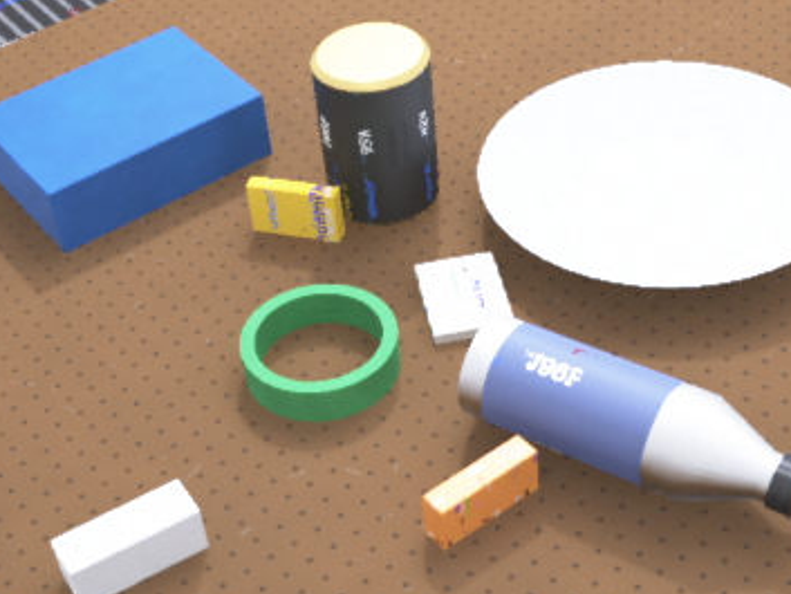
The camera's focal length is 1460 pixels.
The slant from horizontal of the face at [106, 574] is 90 degrees.
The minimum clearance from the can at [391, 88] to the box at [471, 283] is 5 cm.
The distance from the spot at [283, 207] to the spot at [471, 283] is 14 cm.
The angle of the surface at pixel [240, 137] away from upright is 0 degrees.
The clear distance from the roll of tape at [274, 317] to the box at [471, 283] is 2 cm.
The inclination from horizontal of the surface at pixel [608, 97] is 32 degrees.
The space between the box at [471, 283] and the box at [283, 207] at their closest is 6 cm.
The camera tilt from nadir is 49 degrees.
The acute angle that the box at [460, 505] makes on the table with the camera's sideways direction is 38 degrees.
